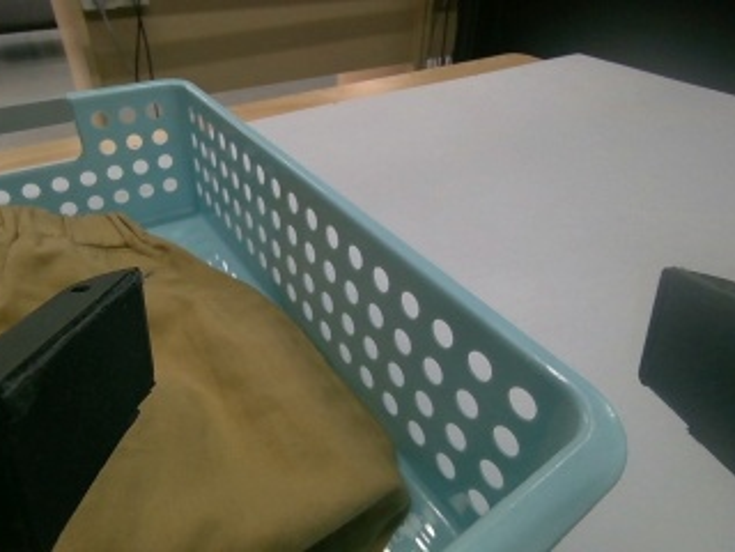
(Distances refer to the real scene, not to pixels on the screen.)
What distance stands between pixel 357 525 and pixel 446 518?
32 millimetres

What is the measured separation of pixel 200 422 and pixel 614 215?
308 millimetres

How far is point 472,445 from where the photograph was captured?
0.15 meters

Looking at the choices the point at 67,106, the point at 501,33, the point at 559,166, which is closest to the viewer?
the point at 67,106

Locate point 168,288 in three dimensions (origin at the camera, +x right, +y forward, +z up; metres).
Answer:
(-0.090, 0.221, -0.006)

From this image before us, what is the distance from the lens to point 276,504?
0.486ft

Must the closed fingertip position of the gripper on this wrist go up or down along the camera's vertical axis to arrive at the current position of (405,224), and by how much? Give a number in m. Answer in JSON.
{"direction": "up", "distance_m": 0.036}

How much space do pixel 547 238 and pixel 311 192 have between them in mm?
191

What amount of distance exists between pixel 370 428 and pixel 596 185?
0.29 m

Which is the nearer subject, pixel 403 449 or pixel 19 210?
pixel 403 449

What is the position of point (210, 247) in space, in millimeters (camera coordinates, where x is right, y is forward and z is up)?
(-94, 294, 17)

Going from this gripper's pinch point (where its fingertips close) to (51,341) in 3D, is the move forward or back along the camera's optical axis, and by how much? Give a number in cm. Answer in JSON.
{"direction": "back", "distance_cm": 4.7}

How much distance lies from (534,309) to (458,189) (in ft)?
0.44

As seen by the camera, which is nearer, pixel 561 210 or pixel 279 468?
pixel 279 468

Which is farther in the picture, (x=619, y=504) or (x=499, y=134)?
(x=499, y=134)

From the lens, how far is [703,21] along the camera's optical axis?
3.212 ft

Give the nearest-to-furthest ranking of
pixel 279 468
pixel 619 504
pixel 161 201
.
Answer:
pixel 279 468 < pixel 619 504 < pixel 161 201

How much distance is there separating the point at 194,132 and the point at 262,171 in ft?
0.30

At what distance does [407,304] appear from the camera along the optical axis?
0.523 ft

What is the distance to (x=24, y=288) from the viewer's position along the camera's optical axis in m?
0.20

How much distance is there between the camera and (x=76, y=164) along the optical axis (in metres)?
0.27

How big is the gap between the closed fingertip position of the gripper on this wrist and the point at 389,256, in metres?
0.05

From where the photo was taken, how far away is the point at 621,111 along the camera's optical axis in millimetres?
513

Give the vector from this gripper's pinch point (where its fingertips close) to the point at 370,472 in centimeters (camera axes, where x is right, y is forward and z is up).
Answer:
(-0.3, 5.1, -6.2)

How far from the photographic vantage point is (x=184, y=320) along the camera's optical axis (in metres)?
0.21

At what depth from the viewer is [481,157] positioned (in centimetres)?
41.9

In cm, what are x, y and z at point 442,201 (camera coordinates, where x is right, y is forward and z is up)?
(5.2, 35.5, 5.3)
